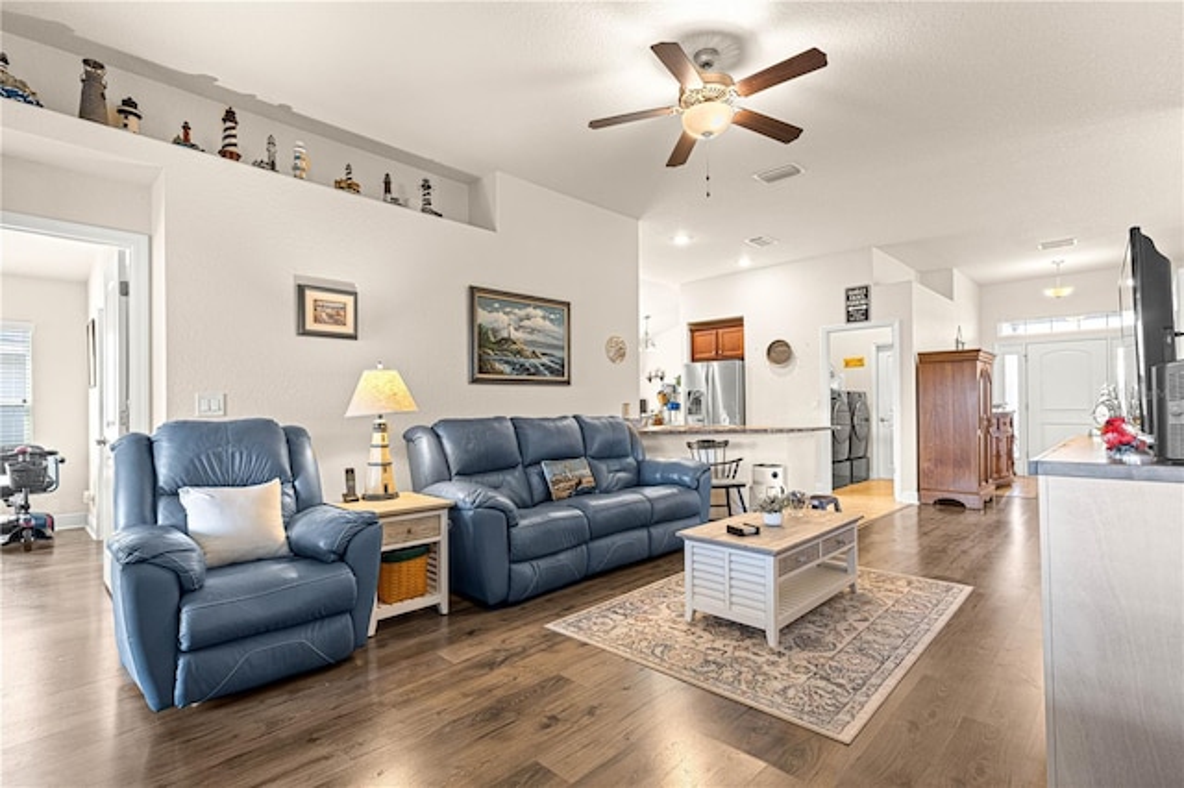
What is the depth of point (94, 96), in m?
2.95
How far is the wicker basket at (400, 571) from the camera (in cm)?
310.5
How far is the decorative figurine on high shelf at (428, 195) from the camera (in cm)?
431.6
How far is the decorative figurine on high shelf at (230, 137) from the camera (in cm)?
336.9
